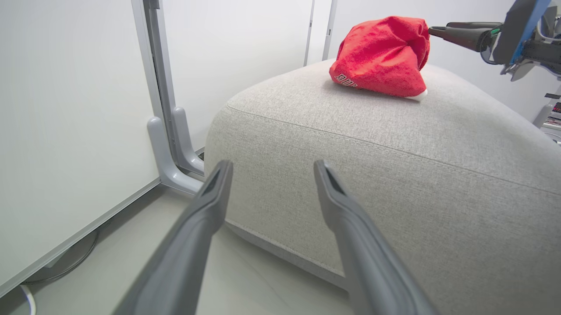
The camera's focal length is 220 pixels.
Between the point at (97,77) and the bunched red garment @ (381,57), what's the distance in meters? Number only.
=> 0.483
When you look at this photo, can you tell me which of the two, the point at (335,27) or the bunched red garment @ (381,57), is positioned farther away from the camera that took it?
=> point at (335,27)
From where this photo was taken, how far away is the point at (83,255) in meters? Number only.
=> 0.445
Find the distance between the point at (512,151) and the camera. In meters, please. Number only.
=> 0.232
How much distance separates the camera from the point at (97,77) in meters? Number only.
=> 0.378
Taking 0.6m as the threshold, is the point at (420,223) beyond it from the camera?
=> no
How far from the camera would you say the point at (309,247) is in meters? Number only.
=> 0.338
